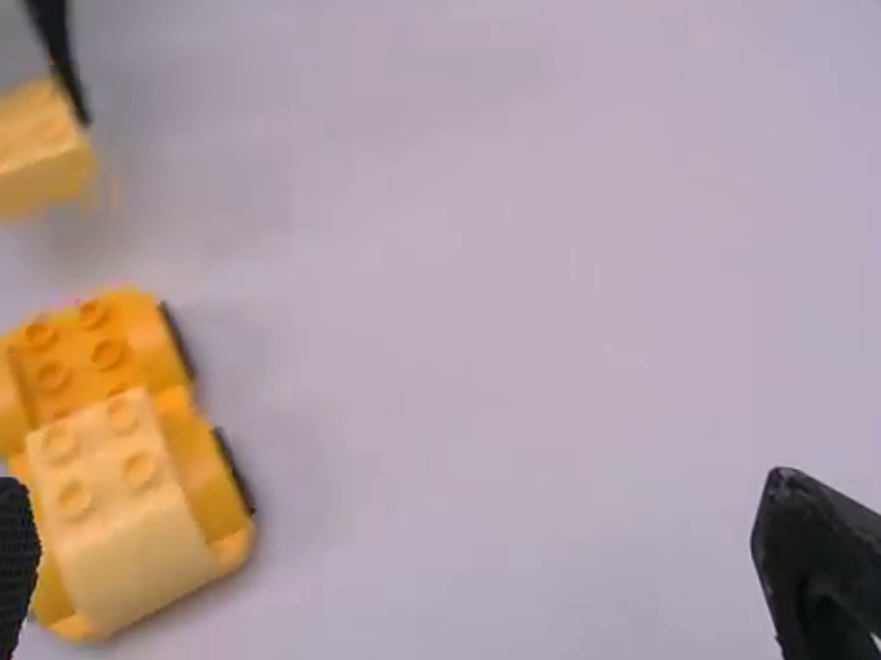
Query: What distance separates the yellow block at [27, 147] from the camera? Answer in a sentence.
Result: Measured from the camera, the yellow block at [27, 147] is 0.208 meters away.
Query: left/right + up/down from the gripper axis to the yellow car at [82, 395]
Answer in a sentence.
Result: To center the yellow car at [82, 395] on the tool axis, the gripper moves 0.088 meters left and 0.059 meters down.
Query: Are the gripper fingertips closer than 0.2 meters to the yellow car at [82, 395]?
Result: Yes
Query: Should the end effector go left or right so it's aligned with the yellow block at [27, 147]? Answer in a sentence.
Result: To center on the yellow block at [27, 147], the arm must translate left.
